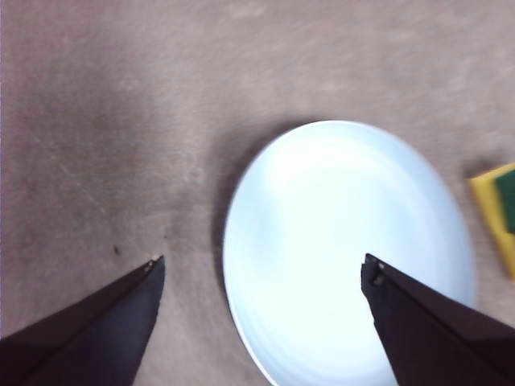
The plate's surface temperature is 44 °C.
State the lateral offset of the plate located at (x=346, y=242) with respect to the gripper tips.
Best guess: 0.061 metres to the right.

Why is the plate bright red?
It isn't red; it's a pale bluish white.

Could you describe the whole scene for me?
The camera looks down at a mottled grey-brown surface with a smooth, light-coloured plate resting on it. Two black gripper fingers reach in from the bottom, one of them over the plate. A yellow and dark green item is partly visible on the right.

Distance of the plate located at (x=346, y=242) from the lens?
0.270 metres or so.

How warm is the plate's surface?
44 °C

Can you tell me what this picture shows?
It shows a pale, round plate on a dull brownish surface, with two dark gripper fingers in front and part of a yellow and green object at the right edge.

